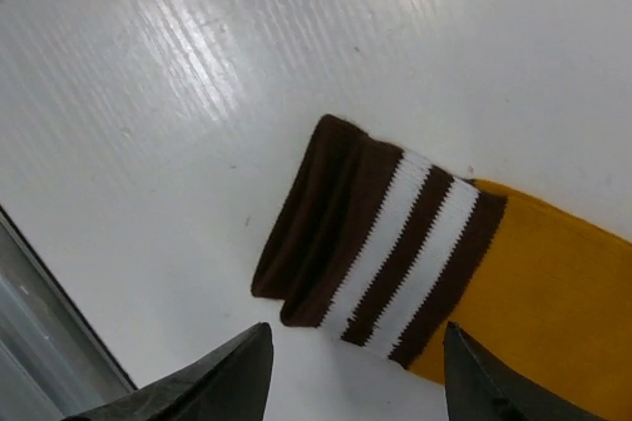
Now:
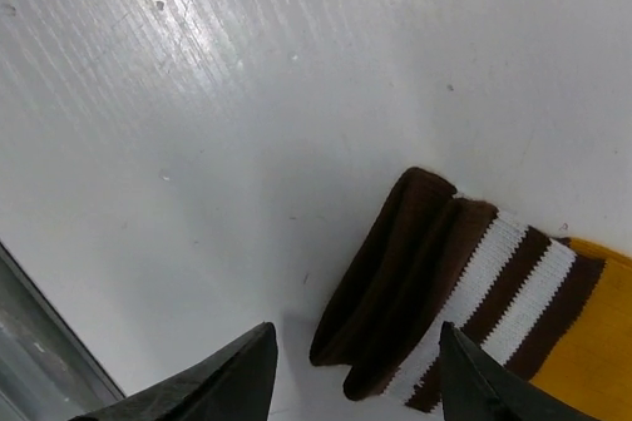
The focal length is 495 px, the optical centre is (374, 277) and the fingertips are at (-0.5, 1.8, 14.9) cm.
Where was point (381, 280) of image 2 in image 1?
[305, 215]
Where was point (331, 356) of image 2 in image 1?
[267, 287]
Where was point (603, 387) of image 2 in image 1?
[521, 319]
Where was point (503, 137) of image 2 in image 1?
[403, 87]
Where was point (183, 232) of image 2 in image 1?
[142, 182]
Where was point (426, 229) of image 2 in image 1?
[342, 170]
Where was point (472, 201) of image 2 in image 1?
[377, 141]
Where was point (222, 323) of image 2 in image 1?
[177, 265]
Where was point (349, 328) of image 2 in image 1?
[281, 261]
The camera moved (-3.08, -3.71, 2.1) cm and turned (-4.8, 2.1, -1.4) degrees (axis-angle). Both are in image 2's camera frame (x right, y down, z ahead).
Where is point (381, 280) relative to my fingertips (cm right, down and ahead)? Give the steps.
Match in image 1: (305, 215)
Lens distortion: small
Without the rotation = (305, 215) rotated by (4.8, -2.1, 1.4) degrees = (287, 170)
Parallax in y = 170 - 280 = -110 px
Pixels from centre = 170 - 277 = -107 px
Depth = (focal length * move down - pixels from centre * move ahead) / parallax = (495 * (-3.71) - (-107) * 2.1) / (-110) = (-1836.45 - (-224.7)) / (-110) = -1611.75 / (-110) = 14.7 cm
Right of the camera = (x - centre x) * depth / focal length = (381 - 374) * 14.7 / 495 = 0.2 cm
Down from the camera = (y - centre y) * depth / focal length = (280 - 277) * 14.7 / 495 = 0.1 cm
Offset = (right, down, depth) - fingertips = (0.2, 0.1, 14.7) - (-0.5, 1.8, 14.9) = (0.7, -1.7, -0.2) cm
If I closed now, would that point be between the fingertips? maybe
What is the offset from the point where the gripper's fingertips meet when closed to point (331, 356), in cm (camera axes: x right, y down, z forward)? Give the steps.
Match in image 1: (267, 287)
Lens distortion: small
Without the rotation = (267, 287) rotated by (4.8, -2.1, 1.4) degrees = (248, 243)
Parallax in y = 243 - 356 = -113 px
Pixels from centre = 243 - 277 = -34 px
Depth = (focal length * move down - pixels from centre * move ahead) / parallax = (495 * (-3.71) - (-34) * 2.1) / (-113) = (-1836.45 - (-71.4)) / (-113) = -1765.05 / (-113) = 15.6 cm
Right of the camera = (x - centre x) * depth / focal length = (331 - 374) * 15.6 / 495 = -1.4 cm
Down from the camera = (y - centre y) * depth / focal length = (356 - 277) * 15.6 / 495 = 2.5 cm
Offset = (right, down, depth) - fingertips = (-1.4, 2.5, 15.6) - (-0.5, 1.8, 14.9) = (-0.9, 0.7, 0.7) cm
If I closed now, would that point be between the fingertips? maybe
